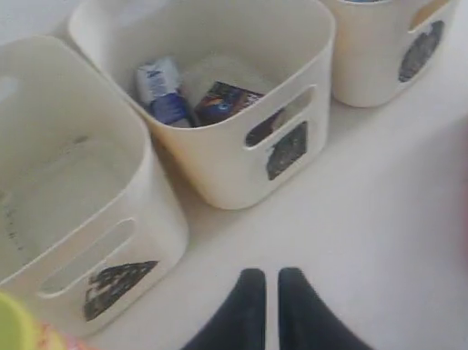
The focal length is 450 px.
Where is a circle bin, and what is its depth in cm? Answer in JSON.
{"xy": [86, 226], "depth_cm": 29.8}
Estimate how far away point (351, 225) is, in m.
0.423
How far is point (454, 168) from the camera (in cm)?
44.1
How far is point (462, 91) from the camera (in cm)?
49.0
